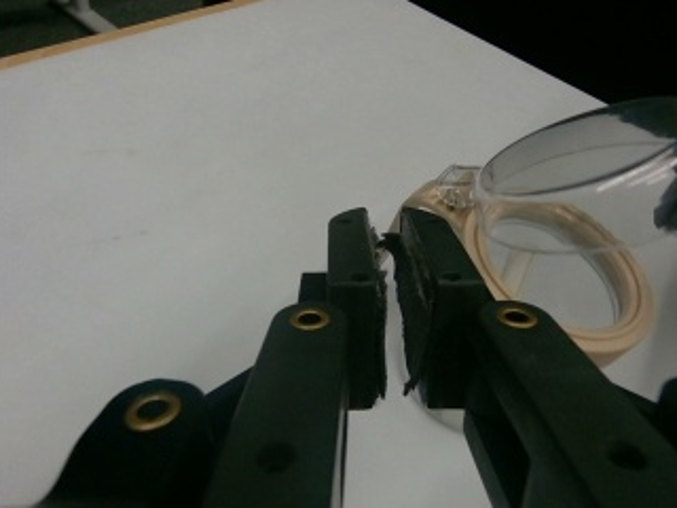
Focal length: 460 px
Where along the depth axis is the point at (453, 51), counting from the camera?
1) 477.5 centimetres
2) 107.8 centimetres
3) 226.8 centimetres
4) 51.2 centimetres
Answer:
4
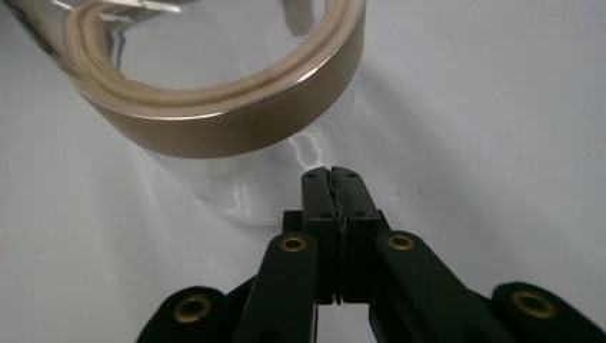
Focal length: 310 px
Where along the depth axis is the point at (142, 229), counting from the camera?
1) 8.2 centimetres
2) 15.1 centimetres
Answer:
2
